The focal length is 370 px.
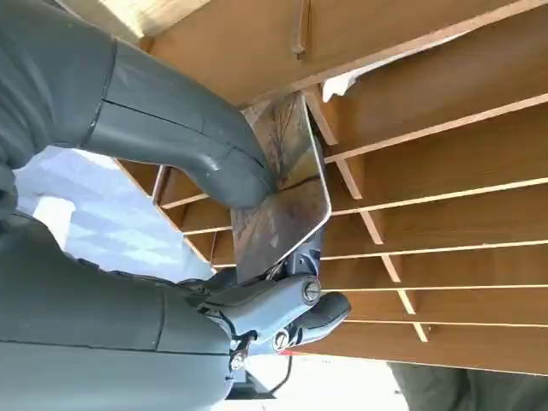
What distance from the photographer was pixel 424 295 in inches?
8.72

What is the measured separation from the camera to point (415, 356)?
22.9 centimetres

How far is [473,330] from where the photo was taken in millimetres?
218

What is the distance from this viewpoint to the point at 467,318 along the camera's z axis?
201mm

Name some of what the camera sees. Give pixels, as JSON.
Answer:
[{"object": "card", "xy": [285, 189]}]

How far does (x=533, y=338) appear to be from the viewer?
198mm

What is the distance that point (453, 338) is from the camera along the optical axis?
0.222m

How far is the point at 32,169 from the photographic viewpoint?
2195 mm

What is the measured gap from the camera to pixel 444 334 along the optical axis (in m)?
0.225
